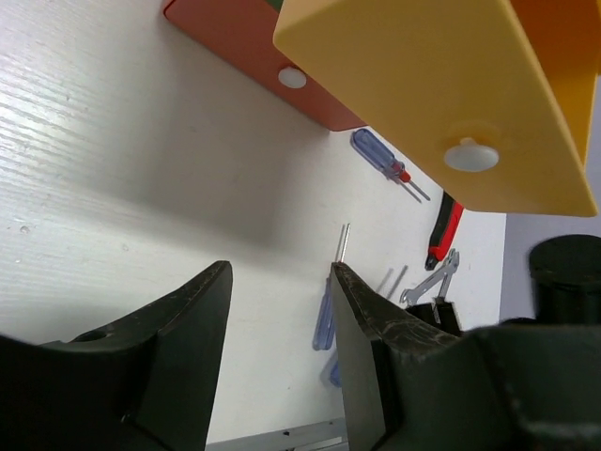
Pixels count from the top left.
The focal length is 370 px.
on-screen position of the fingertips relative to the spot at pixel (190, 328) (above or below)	Above
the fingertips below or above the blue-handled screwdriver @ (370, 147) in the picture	Below
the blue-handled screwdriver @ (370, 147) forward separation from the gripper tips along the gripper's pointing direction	0.239 metres
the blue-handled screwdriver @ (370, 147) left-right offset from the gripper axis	Right: 0.087 metres
